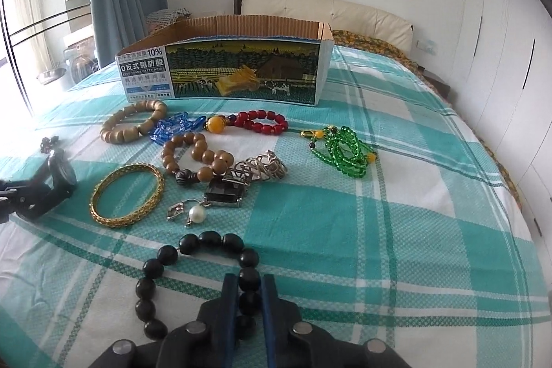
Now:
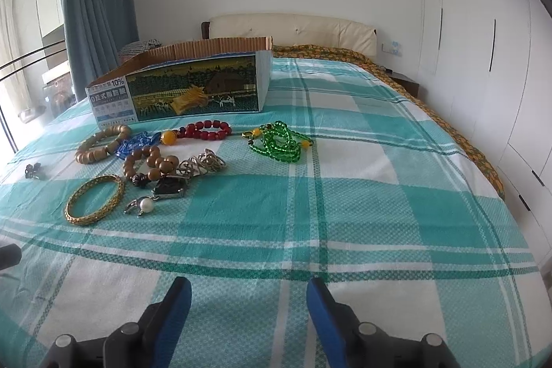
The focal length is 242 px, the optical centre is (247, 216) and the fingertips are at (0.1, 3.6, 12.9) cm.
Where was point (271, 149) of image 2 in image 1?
[338, 159]
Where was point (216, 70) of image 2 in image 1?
[273, 53]
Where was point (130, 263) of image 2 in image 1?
[180, 290]
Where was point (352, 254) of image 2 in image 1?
[416, 297]
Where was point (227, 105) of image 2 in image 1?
[280, 94]
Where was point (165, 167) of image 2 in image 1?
[218, 166]
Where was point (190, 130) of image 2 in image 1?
[241, 118]
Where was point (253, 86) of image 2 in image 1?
[313, 77]
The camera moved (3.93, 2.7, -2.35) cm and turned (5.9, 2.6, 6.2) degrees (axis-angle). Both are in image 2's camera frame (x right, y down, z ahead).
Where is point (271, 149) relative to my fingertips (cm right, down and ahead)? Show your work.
Match in image 1: (338, 159)
Lens distortion: too large to triangulate
Depth ≈ 21.5 cm
Right of the camera ≈ 2.2 cm
Down from the camera ≈ -6.2 cm
Offset = (right, down, depth) - fingertips = (2.2, -6.2, 21.5) - (0.1, 3.6, 12.9) = (2.1, -9.8, 8.6) cm
Would the fingertips close on that exact spot? no
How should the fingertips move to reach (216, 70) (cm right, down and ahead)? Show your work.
Match in image 1: (273, 53)
Lens distortion: too large to triangulate
Depth ≈ 26.2 cm
Right of the camera ≈ -3.9 cm
Down from the camera ≈ -18.3 cm
Offset = (right, down, depth) - fingertips = (-3.9, -18.3, 26.2) - (0.1, 3.6, 12.9) = (-4.0, -21.9, 13.3) cm
Would the fingertips close on that exact spot? no
